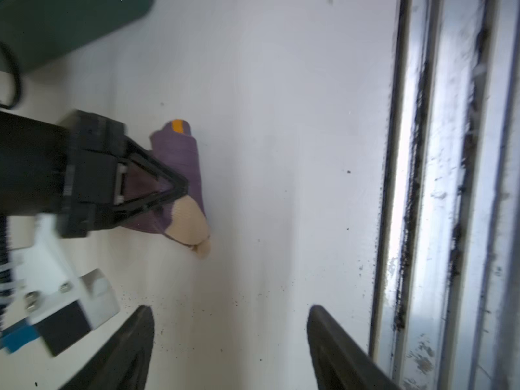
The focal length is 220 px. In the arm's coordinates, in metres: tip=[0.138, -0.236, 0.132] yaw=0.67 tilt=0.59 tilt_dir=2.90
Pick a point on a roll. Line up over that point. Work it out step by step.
Roll: at (182, 158)
Spot straight below the gripper: (278, 250)
Error right in the image ≈ -0.086 m
Error up in the image ≈ 0.083 m
Image right, in the arm's axes = (cos(yaw), sin(yaw)) = (cos(0.67), sin(0.67)) = (0.784, 0.621)
Image up, in the arm's axes = (-sin(yaw), cos(yaw)) = (-0.621, 0.784)
Move = error right * image right + error up * image up = -0.086 * (0.784, 0.621) + 0.083 * (-0.621, 0.784) = (-0.119, 0.012) m
Goal = tip + move = (0.138, -0.236) + (-0.119, 0.012) = (0.019, -0.224) m
Length of the move = sqrt((-0.119)^2 + 0.012^2) = 0.120 m
Lined up to begin with (within 0.02 m)? 0.120 >= 0.02, so no
